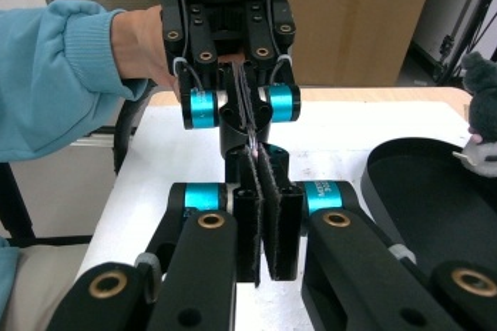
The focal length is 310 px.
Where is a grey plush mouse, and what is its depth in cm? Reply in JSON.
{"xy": [496, 107], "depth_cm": 28.7}
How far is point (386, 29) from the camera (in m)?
1.667
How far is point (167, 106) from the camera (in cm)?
53.3
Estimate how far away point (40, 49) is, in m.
0.276
